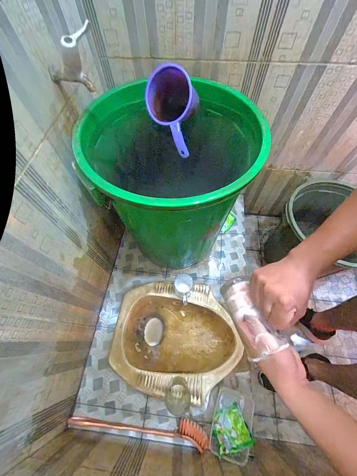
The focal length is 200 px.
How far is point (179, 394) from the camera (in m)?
0.597
